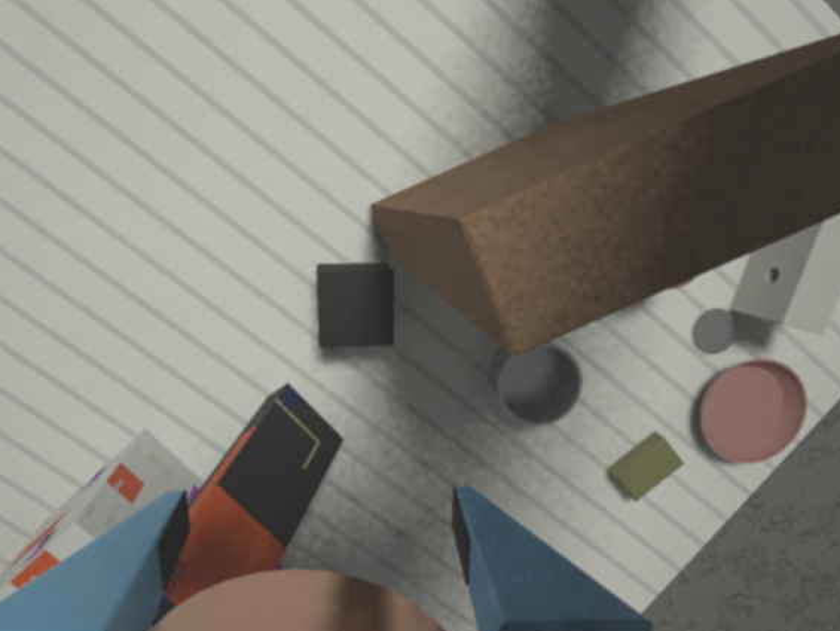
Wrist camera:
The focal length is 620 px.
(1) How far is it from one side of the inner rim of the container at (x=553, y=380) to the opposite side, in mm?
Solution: 40
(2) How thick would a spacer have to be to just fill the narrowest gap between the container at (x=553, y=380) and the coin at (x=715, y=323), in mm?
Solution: 73
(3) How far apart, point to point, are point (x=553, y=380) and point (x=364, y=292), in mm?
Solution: 123
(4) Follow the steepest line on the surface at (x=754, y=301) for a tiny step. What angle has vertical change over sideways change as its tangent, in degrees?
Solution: 90
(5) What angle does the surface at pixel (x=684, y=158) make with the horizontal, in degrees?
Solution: 0
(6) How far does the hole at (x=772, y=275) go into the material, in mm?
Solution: 4
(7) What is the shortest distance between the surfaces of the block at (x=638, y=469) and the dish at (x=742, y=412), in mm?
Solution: 16
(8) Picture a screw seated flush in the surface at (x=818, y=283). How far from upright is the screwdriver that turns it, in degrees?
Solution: 0
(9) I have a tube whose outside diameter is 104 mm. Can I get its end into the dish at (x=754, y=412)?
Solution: no
